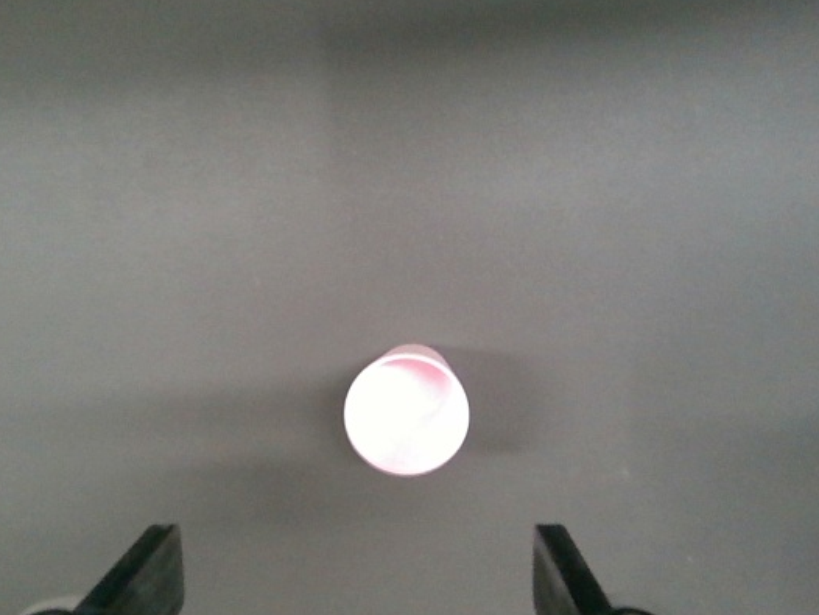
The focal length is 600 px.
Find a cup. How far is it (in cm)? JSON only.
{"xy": [407, 414], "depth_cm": 36.9}
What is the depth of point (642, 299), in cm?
42.6
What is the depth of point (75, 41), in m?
0.428
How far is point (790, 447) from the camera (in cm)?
43.4
